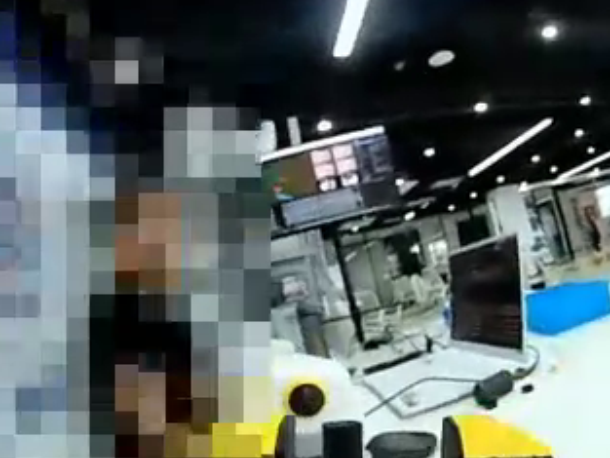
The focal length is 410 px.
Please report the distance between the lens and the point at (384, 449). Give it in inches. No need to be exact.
Around 19 inches
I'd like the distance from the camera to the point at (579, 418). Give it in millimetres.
Around 410 millimetres
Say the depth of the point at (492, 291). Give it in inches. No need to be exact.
Around 30 inches
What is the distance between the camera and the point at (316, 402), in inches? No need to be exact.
Around 9 inches
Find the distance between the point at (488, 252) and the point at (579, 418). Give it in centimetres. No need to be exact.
Around 43 centimetres
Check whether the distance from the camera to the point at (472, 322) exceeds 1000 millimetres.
No
